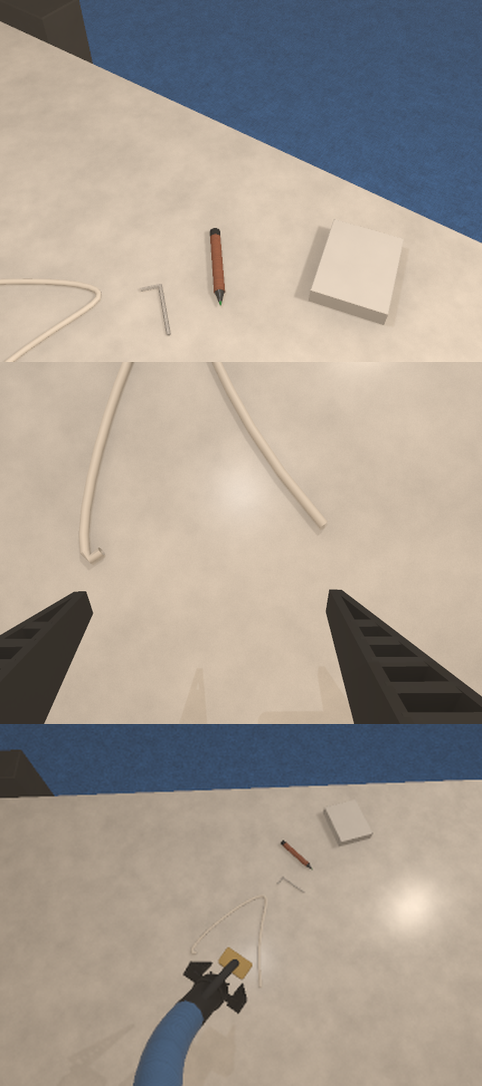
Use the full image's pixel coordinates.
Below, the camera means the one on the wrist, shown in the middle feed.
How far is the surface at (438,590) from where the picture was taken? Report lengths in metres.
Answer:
0.221 metres
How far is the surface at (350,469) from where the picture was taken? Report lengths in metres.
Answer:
0.232 metres
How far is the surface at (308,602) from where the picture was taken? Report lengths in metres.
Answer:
0.226 metres
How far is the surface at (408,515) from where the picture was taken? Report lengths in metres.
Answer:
0.227 metres
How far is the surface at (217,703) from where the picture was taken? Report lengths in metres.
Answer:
0.224 metres
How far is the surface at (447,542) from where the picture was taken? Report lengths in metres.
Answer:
0.223 metres
